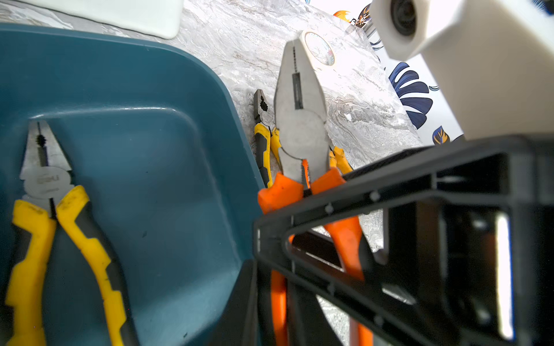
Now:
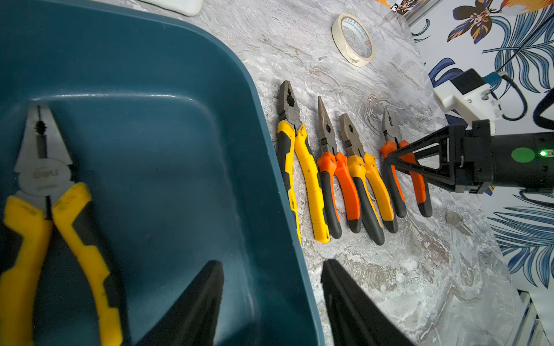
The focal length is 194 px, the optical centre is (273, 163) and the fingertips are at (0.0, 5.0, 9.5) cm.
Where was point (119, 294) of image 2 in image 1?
[121, 278]
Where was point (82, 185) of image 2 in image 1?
[81, 187]
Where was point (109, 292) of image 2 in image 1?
[112, 277]
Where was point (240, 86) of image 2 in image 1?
[216, 96]
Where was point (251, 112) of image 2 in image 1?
[228, 118]
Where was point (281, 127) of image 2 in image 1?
[257, 129]
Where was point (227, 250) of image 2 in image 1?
[215, 240]
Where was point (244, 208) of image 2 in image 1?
[229, 202]
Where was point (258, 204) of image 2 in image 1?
[239, 194]
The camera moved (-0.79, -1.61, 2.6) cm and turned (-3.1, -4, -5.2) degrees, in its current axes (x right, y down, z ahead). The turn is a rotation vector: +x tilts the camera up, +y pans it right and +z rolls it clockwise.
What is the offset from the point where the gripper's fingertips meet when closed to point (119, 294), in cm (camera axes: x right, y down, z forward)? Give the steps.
Same point in image 1: (121, 278)
Lens distortion: small
Corrected for the turn = (121, 278) rotated by (3.1, 4, 5.2) degrees = (137, 247)
Shift in y = 247 - 294 = -47 px
Pixels from centre = 247 - 163 = 84 px
Depth = (focal length · move down - pixels from centre · move ahead) / shift = (194 · (-1.61) - 84 · 2.6) / (-47) = (-312.34 - 218.4) / (-47) = -530.74 / (-47) = 11.3 cm
Right of the camera ≈ -9.0 cm
Down from the camera ≈ 7.2 cm
Offset = (right, down, depth) - fingertips = (-9.0, 7.2, 11.3) - (0.0, 5.0, 9.5) = (-9.0, 2.2, 1.8) cm
Between the fingers? no
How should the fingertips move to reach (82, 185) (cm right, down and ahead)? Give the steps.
Same point in image 1: (81, 187)
Lens distortion: small
Corrected for the turn = (81, 187) rotated by (3.1, 4, 5.2) degrees = (106, 160)
Shift in y = 160 - 185 = -25 px
Pixels from centre = 160 - 163 = -3 px
Depth = (focal length · move down - pixels from centre · move ahead) / shift = (194 · (-1.61) - (-3) · 2.6) / (-25) = (-312.34 - (-7.8)) / (-25) = -304.54 / (-25) = 12.2 cm
Right of the camera = (x - centre x) · depth / focal length = (82 - 273) · 12.2 / 194 = -12.0 cm
Down from the camera = (y - centre y) · depth / focal length = (185 - 163) · 12.2 / 194 = 1.4 cm
Offset = (right, down, depth) - fingertips = (-12.0, 1.4, 12.2) - (0.0, 5.0, 9.5) = (-12.0, -3.6, 2.7) cm
Between the fingers? no
